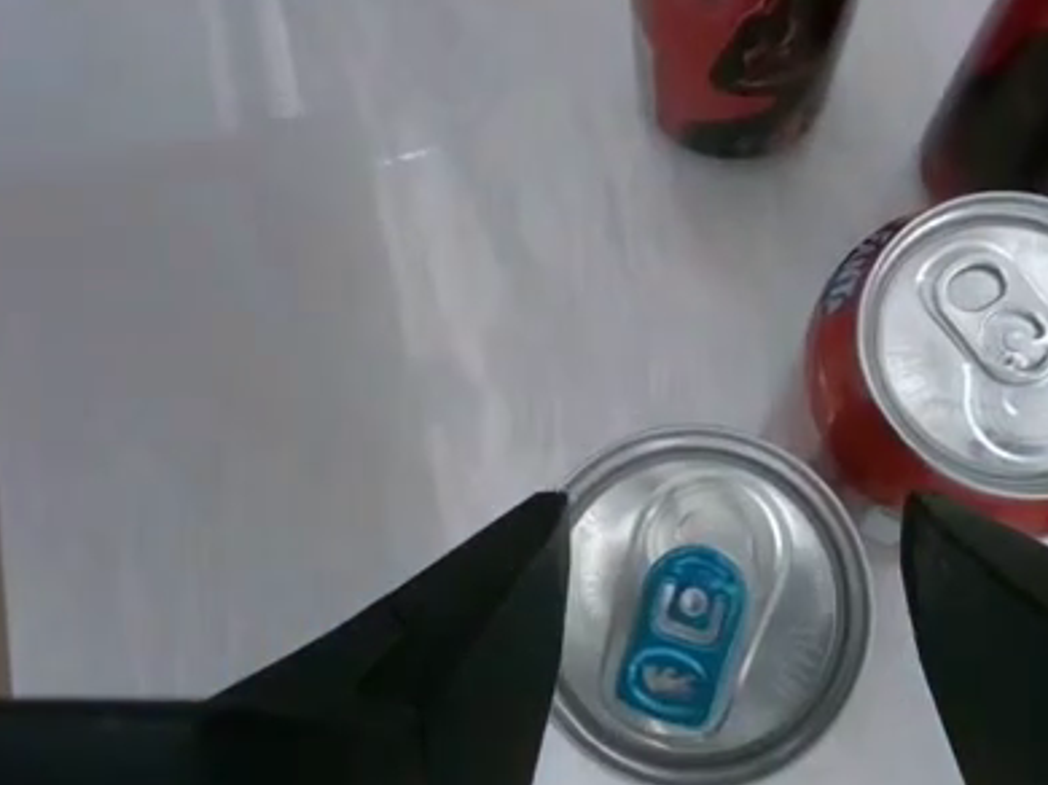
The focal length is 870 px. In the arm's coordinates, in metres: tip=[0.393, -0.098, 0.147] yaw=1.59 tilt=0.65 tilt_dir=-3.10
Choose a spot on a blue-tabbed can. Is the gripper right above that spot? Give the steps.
Blue-tabbed can: at (700, 606)
Where the gripper would land: (723, 542)
Error right in the image ≈ -0.004 m
Error up in the image ≈ -0.009 m
Image right, in the arm's axes = (cos(yaw), sin(yaw)) = (cos(1.59), sin(1.59)) = (-0.019, 1.000)
Image up, in the arm's axes = (-sin(yaw), cos(yaw)) = (-1.000, -0.019)
Move = error right · image right + error up · image up = -0.004 · (-0.019, 1.000) + (-0.009) · (-1.000, -0.019) = (0.009, -0.004) m
Target = tip + move = (0.393, -0.098) + (0.009, -0.004) = (0.402, -0.102) m
Distance to move = √(0.009² + (-0.004)²) = 0.010 m
Lined up (within 0.02 m)? 0.010 < 0.02, so yes
